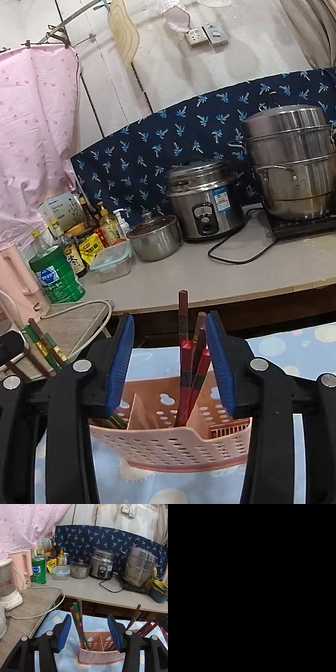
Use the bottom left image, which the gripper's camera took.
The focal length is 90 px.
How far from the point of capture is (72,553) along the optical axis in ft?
3.477

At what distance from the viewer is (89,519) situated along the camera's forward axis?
0.873 meters

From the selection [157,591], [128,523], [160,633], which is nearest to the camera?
[160,633]

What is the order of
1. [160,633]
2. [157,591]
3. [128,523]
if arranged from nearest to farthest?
1. [160,633]
2. [157,591]
3. [128,523]

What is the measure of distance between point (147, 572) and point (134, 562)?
14.2 centimetres

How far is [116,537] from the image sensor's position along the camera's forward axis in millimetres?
829

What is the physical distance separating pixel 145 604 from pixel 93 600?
0.396m

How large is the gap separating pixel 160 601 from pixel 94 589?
59.6cm

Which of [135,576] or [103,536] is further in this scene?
[103,536]

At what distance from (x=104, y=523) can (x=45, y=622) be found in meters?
1.141

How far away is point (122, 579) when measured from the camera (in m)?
0.780

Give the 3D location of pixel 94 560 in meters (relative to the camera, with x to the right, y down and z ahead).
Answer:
(0.092, -0.245, 0.757)

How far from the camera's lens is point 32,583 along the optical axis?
1.868ft

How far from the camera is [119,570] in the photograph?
1047 mm

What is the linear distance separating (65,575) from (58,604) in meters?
0.339

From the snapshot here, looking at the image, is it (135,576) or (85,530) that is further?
(85,530)

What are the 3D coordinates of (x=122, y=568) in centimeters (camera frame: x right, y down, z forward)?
(47.1, -24.6, 102.5)

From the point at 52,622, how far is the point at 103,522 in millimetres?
1134

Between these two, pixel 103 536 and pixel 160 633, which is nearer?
pixel 160 633

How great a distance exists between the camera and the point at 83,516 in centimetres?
85.8

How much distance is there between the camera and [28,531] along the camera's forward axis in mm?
528

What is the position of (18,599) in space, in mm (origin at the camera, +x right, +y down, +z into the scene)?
(-335, 55, 367)

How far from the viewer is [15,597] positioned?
371mm
